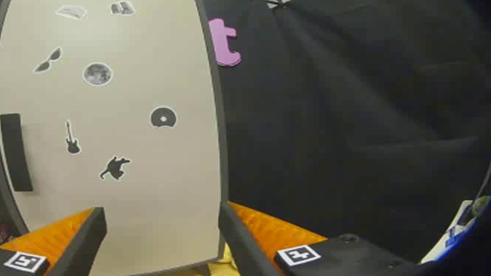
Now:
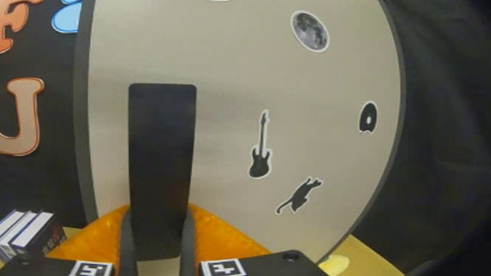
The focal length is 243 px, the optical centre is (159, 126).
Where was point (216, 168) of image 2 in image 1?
[55, 148]
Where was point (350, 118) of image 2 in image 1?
[140, 120]
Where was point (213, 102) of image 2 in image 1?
[47, 115]
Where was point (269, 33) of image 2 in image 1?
[75, 76]
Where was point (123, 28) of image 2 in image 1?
[6, 86]
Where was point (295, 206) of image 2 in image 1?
[120, 173]
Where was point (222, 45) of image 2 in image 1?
[49, 88]
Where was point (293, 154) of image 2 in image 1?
[102, 139]
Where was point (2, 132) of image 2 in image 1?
out of view
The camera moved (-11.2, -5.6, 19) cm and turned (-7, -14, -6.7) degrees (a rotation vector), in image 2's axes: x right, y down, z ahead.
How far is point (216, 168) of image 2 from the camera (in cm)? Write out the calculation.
In image 1: (55, 148)
Lens distortion: too large to triangulate
Estimated depth ~ 17.8 cm
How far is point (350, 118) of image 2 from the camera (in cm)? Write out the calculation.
In image 1: (140, 120)
Lens distortion: too large to triangulate
Estimated depth ~ 18.5 cm
